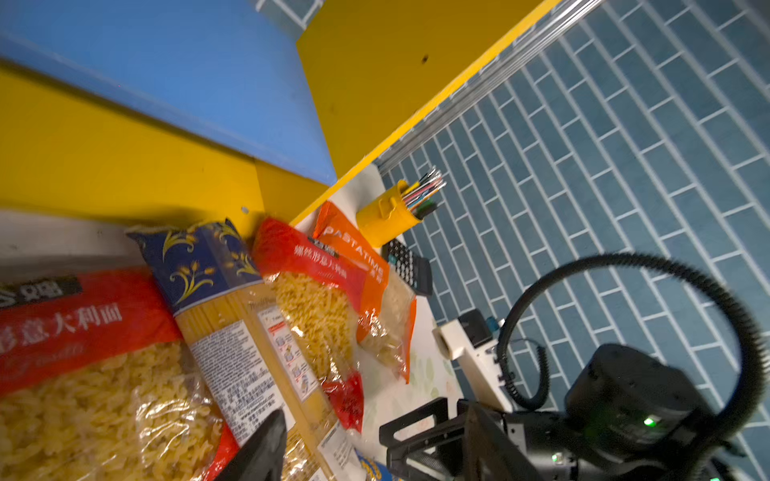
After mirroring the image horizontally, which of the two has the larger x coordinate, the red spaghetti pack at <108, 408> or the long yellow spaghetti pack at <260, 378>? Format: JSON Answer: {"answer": "the red spaghetti pack"}
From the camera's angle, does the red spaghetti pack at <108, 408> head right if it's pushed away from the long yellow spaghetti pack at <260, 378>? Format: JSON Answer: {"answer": "no"}
